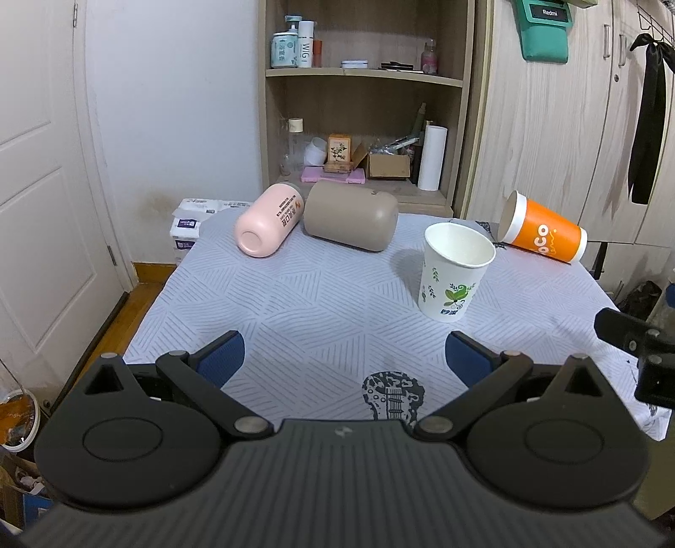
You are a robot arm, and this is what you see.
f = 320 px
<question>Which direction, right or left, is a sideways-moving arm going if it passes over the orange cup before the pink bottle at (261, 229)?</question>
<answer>left</answer>
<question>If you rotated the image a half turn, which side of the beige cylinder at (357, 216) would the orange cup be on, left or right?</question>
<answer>left</answer>
